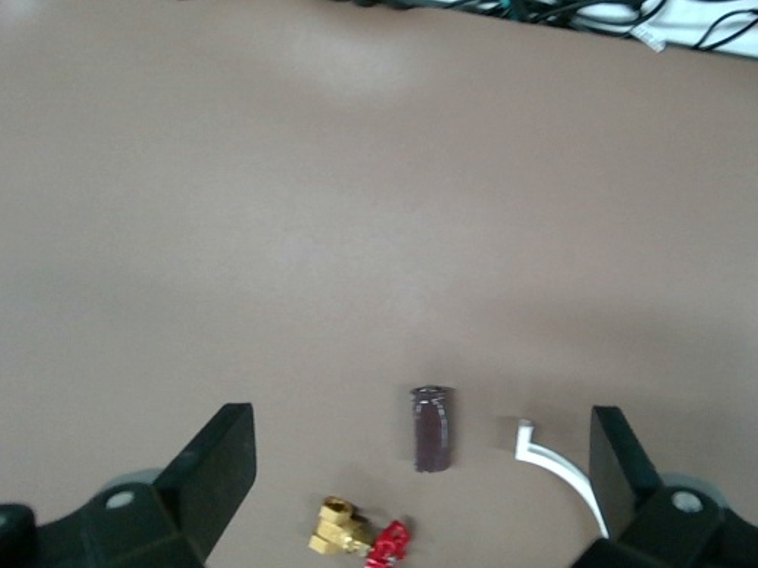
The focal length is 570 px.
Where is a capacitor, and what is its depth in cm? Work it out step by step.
Position in the image: (431, 428)
Edges: (431, 385), (434, 471)
Apparent size = sqrt((434 - 431)^2 + (471 - 385)^2) = 86 px
True size: about 6.5 cm
Depth = focal length * true size / apparent size = 570 * 6.5 / 86 = 43.1 cm
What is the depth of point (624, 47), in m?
0.50
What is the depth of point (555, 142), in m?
0.49
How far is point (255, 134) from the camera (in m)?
0.51
